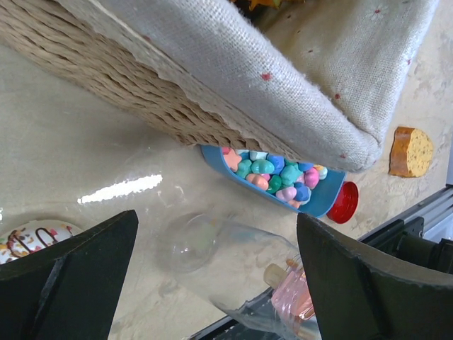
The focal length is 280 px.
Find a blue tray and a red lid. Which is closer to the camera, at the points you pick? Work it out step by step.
Blue tray: pixel (324, 194), depth ≈ 34.6 cm
Red lid: pixel (343, 209), depth ≈ 42.0 cm
Depths: 34.6 < 42.0
Closer to the camera: blue tray
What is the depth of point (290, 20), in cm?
18.4
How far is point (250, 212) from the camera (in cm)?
32.1
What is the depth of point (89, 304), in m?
0.10
